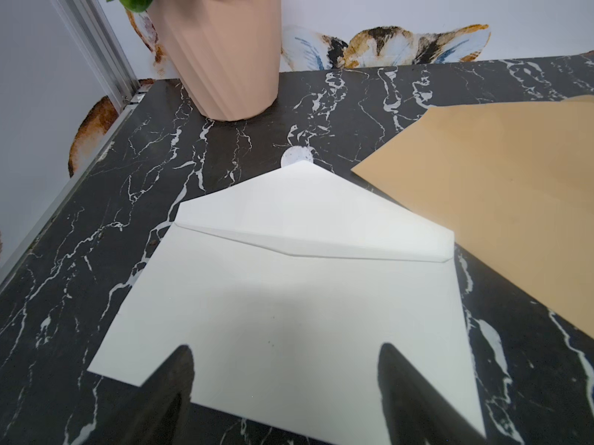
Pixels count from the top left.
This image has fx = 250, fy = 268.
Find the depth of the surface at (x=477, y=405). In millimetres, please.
About 134 millimetres.
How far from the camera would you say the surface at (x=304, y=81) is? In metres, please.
About 0.334 metres.
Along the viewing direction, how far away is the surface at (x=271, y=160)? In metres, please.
About 0.248 metres.
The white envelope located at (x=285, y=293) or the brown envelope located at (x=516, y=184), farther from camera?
The brown envelope.
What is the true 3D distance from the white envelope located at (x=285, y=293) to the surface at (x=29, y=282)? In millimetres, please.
About 200 millimetres.
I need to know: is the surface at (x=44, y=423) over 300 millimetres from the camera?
No.
